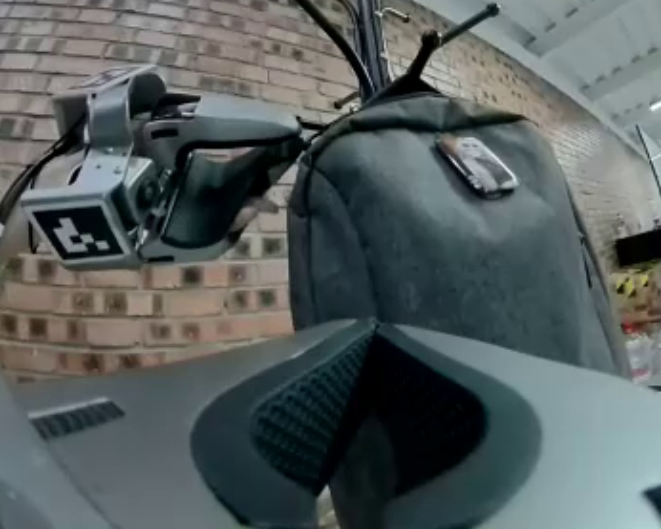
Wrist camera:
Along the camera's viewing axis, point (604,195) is 159.8 centimetres out.
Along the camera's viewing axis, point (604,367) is 15.9 centimetres out.
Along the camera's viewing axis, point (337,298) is 16.5 centimetres out.
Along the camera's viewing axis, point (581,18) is 107.9 centimetres out.
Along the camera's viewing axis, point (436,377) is 8.1 centimetres out.
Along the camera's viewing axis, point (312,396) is 8.8 centimetres out.
